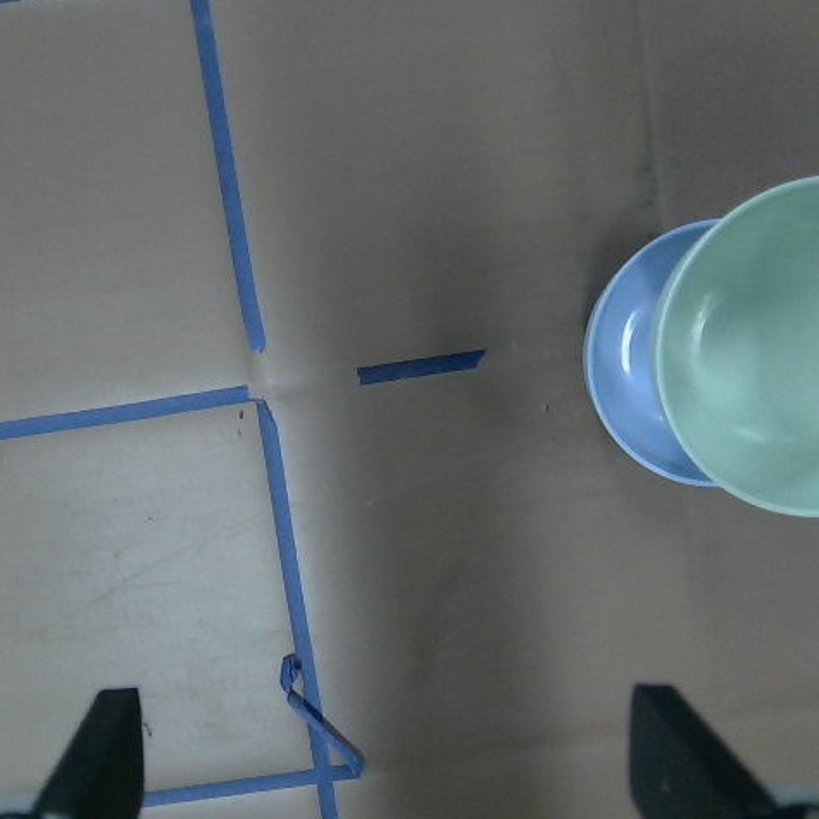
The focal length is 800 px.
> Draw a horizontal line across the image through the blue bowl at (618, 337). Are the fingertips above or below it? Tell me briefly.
The fingertips appear below the blue bowl at (618, 337) in the image.
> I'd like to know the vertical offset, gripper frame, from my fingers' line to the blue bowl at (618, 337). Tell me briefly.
2.6 in up in the wrist view.
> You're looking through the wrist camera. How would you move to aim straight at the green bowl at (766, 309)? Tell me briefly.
Shift it 8.8 in to the right and 3.2 in up.
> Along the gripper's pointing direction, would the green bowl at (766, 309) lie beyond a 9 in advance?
yes
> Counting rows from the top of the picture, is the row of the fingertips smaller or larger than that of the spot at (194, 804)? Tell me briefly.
The row number is smaller for the fingertips.
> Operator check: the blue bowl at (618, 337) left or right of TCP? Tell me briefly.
Right, as far as I can tell.
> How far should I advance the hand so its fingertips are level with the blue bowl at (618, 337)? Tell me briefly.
Looks like 11.2 in.
